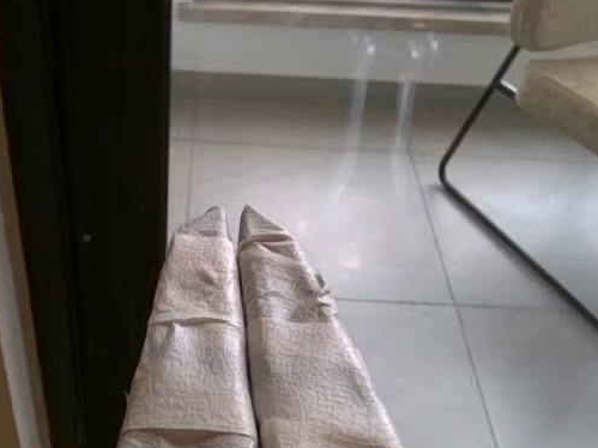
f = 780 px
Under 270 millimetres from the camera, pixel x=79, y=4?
No.
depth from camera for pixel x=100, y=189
666 millimetres.
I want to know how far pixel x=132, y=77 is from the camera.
605 millimetres.
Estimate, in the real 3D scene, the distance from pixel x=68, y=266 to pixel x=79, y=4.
225 millimetres.
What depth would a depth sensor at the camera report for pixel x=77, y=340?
736 millimetres.
